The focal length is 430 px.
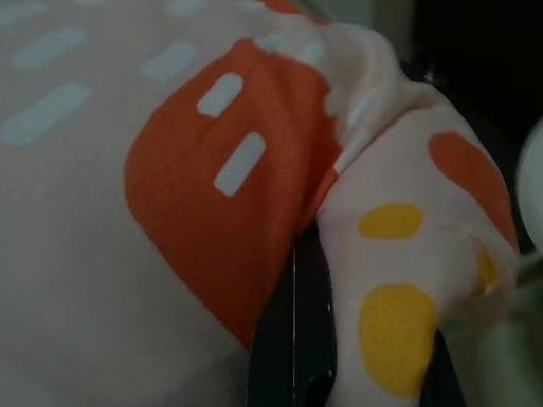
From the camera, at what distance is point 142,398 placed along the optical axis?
72 mm

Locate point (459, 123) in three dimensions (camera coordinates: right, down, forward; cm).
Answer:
(5.8, -2.5, 12.7)

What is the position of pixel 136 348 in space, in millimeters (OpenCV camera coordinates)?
(-22, 24, 73)

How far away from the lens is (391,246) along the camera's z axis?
0.243ft

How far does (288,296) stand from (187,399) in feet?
0.080

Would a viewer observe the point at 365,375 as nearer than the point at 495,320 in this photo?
Yes

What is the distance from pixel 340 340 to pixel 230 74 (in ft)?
0.238

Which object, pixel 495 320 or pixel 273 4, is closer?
pixel 495 320

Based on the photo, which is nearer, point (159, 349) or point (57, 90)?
point (159, 349)

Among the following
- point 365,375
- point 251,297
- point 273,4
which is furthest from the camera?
point 273,4

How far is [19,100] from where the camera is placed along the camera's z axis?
0.322 ft

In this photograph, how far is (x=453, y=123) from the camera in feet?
0.404

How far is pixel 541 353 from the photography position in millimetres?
795

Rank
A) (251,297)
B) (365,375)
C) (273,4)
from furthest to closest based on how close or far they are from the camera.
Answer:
1. (273,4)
2. (251,297)
3. (365,375)

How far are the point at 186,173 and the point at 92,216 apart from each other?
0.75 inches

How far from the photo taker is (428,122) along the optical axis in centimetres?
11.6

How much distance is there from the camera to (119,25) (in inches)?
4.88

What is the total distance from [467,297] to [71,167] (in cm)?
7.7

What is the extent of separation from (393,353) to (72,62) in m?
0.100

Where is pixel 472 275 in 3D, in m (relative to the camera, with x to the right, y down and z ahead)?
(0.035, 0.012, 0.073)

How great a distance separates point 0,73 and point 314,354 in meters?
0.098

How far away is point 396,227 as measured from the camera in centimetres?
7.9

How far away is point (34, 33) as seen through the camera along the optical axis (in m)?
0.120
